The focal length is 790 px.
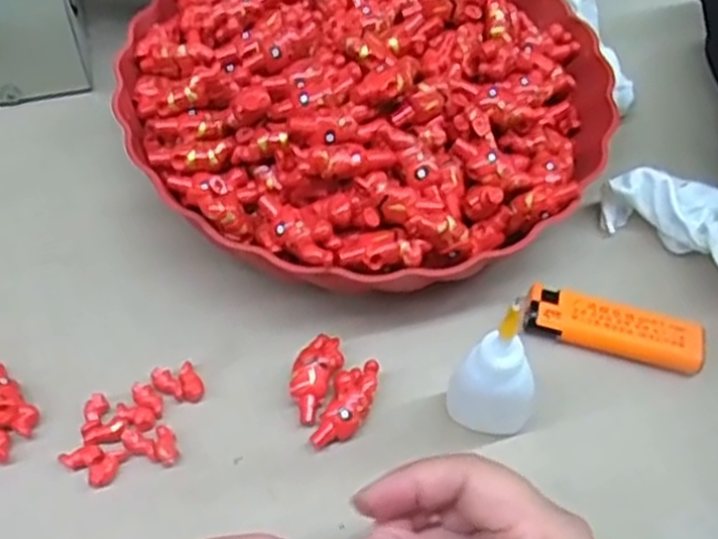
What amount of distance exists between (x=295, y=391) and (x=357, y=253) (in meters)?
0.065

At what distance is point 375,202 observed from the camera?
335 millimetres

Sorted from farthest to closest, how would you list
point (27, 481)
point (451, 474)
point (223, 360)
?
point (223, 360), point (27, 481), point (451, 474)

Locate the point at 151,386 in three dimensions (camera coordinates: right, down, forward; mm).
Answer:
(-91, 51, 344)

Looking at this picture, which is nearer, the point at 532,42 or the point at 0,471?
the point at 0,471

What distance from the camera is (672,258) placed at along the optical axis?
399 mm

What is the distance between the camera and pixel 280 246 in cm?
33.5

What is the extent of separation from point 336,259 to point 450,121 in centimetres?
9.3

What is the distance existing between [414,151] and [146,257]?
5.59 inches

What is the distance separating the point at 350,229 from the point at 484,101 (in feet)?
0.339

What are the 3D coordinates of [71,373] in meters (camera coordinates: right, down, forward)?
(-0.129, 0.047, 0.351)

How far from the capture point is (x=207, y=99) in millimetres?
365

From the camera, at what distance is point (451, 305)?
37.0cm

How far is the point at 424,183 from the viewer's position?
1.121ft

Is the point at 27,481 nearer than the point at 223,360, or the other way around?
the point at 27,481

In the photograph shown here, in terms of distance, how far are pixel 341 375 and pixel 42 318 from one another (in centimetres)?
14.5

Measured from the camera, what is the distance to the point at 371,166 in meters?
0.332

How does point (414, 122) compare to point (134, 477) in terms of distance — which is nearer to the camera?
point (134, 477)

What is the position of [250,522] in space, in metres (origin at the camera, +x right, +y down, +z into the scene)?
(-0.044, 0.102, 0.316)

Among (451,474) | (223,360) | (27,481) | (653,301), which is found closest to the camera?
(451,474)

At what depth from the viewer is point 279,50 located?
1.229 feet

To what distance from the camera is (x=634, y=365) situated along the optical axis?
1.170 ft

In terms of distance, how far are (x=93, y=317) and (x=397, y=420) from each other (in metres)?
0.150
